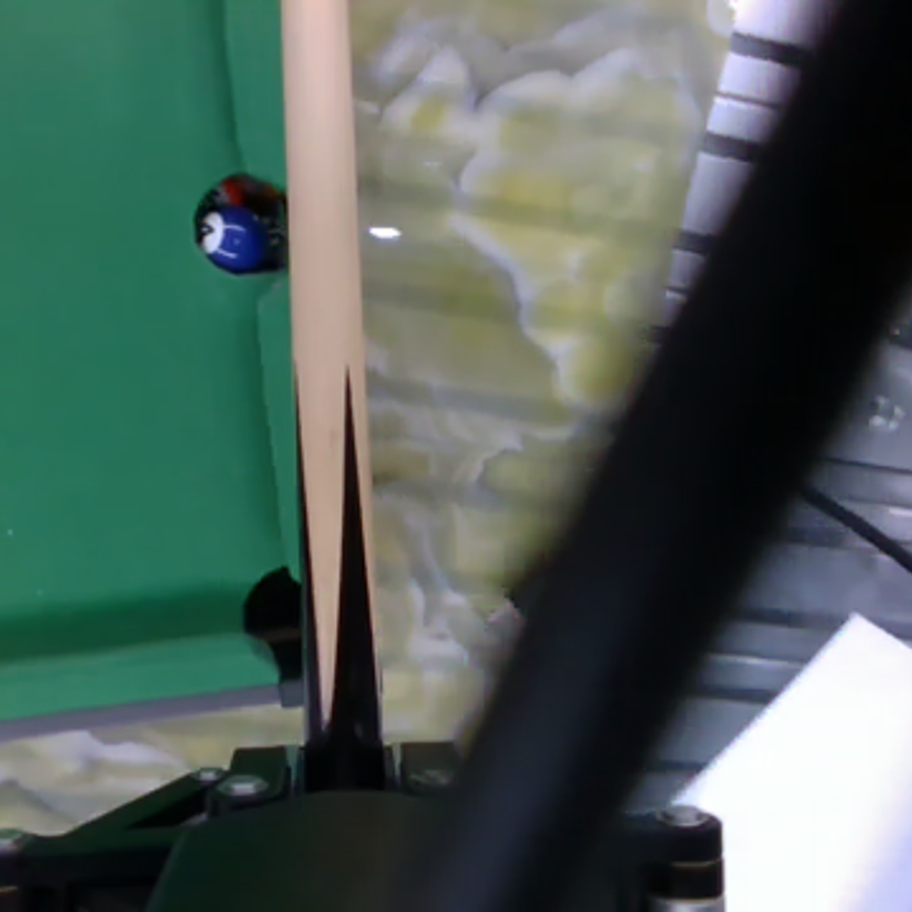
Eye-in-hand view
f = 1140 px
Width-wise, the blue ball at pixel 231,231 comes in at 24 millimetres.
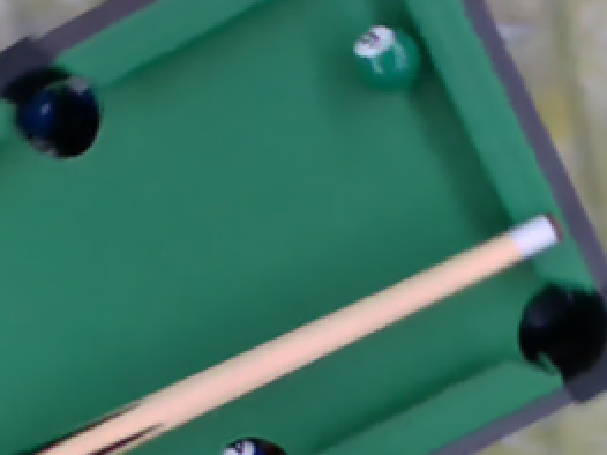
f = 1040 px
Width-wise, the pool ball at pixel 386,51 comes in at 25 millimetres.
